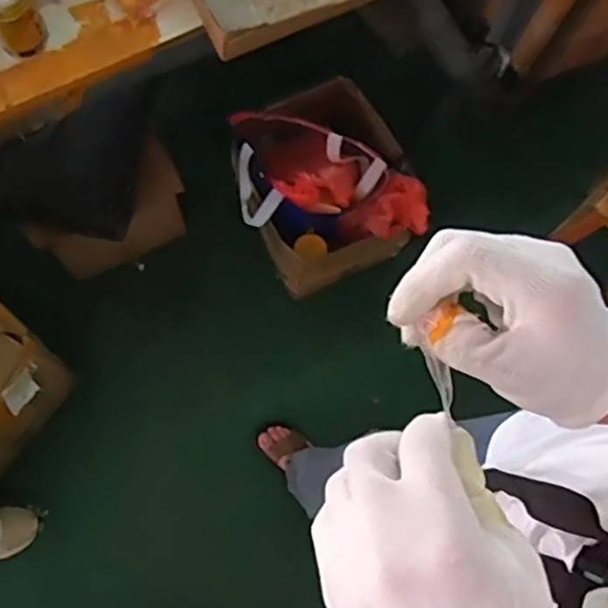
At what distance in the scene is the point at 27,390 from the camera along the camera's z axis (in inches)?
41.98

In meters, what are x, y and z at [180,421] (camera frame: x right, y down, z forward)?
(-0.257, 0.245, 1.287)

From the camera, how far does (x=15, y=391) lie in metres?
1.034

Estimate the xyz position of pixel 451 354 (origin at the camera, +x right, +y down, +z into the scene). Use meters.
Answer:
(0.069, 0.025, 0.311)

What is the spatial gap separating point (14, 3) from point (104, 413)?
0.794 m

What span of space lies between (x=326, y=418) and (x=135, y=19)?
82.8cm

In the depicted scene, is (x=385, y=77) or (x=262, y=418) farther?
(x=385, y=77)

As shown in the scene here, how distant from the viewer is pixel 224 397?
1313mm

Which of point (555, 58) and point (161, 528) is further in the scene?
point (555, 58)

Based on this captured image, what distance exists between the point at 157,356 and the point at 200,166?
0.409 metres

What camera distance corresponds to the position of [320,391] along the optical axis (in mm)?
1338

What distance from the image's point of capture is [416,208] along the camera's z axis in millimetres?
1122

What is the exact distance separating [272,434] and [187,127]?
659mm

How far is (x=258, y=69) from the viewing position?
1388 mm

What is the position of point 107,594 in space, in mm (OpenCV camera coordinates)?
(-410, 607, 1267)

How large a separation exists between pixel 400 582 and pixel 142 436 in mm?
1109

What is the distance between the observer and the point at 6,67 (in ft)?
2.579

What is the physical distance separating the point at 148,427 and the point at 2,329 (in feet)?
1.401

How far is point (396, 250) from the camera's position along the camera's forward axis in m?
1.414

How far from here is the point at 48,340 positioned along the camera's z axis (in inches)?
51.15

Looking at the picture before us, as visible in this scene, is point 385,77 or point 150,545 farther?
point 385,77
